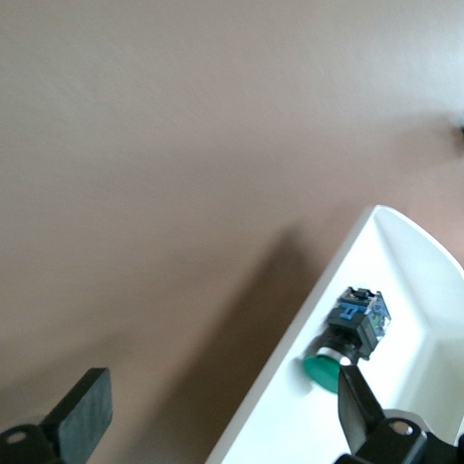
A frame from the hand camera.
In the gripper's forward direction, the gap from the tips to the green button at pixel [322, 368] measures 0.10 m.
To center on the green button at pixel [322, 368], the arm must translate right.
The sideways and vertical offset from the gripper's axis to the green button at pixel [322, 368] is 0.06 m to the right and 0.04 m down.
